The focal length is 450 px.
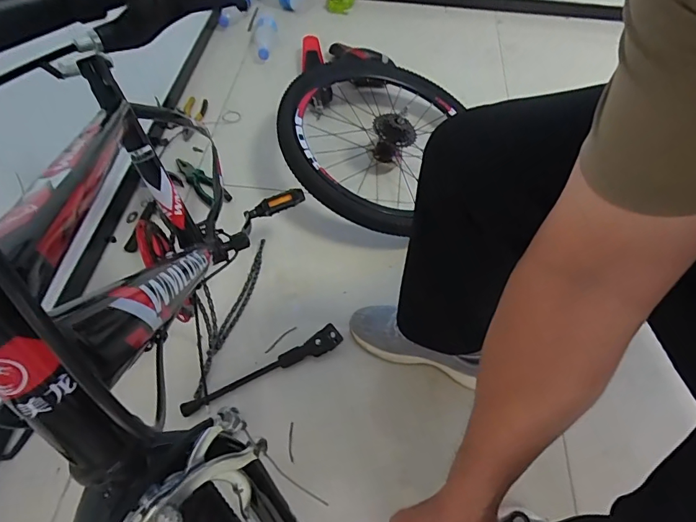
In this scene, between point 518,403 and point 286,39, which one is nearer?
point 518,403

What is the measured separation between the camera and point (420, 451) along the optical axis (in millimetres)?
767

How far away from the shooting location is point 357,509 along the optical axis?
2.267 feet

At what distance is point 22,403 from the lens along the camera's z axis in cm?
19.7

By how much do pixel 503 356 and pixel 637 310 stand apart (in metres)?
0.096

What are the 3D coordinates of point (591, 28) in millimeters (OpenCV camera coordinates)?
(749, -715, 1378)

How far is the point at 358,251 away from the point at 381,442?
38.9 cm

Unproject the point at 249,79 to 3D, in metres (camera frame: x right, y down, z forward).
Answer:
(-0.272, -0.501, 1.236)

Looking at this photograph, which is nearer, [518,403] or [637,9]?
[637,9]

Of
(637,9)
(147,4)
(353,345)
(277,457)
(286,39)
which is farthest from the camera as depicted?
(286,39)

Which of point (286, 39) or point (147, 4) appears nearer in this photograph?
point (147, 4)

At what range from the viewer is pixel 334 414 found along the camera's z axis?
798 mm

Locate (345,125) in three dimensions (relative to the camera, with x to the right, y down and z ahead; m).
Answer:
(-0.005, -0.309, 1.019)

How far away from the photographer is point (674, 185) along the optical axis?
23.1cm

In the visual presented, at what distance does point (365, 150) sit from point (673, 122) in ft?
2.814

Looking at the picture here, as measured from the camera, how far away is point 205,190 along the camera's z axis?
104.4cm

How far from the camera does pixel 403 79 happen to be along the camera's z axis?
1176 mm

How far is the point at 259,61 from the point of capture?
1.299 m

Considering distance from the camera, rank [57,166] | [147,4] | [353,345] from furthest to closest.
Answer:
[353,345] → [57,166] → [147,4]

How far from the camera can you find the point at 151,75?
1027 millimetres

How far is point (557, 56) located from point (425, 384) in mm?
1183

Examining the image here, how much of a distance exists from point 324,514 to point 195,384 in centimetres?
30.5

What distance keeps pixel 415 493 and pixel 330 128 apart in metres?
0.737
